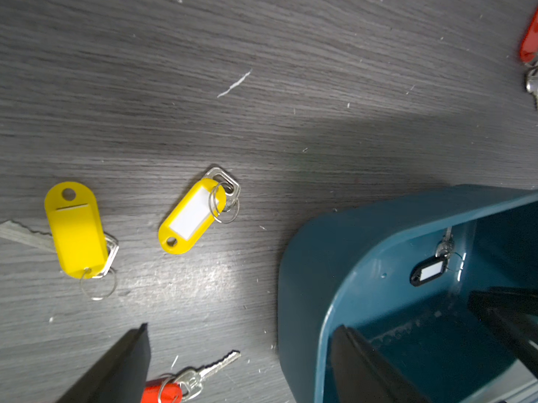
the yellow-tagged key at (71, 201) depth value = 4.9 in
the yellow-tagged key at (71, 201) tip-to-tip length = 1.9 in
